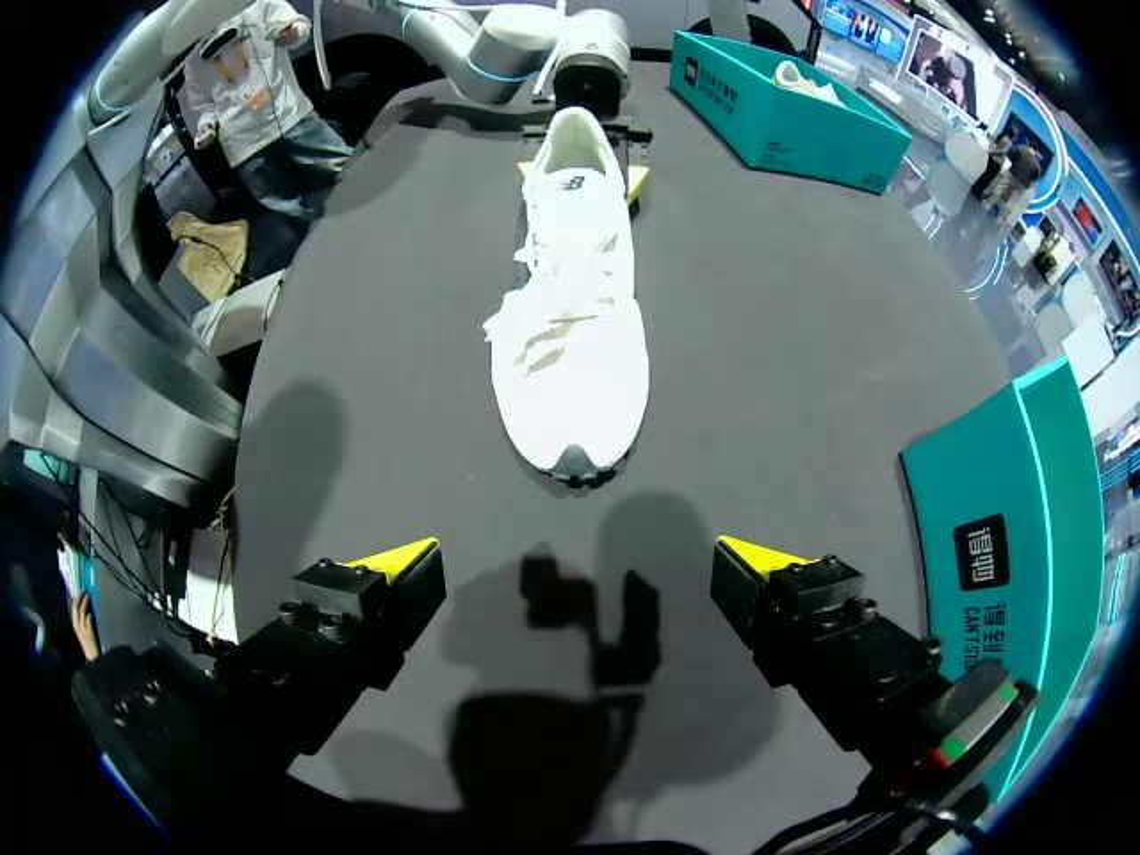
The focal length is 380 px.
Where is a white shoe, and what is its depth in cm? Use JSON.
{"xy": [567, 321], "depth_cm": 21.7}
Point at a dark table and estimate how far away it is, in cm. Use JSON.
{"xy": [802, 303], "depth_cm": 30.6}
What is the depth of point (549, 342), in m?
0.22
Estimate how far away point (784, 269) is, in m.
0.32
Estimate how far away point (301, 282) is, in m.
0.34
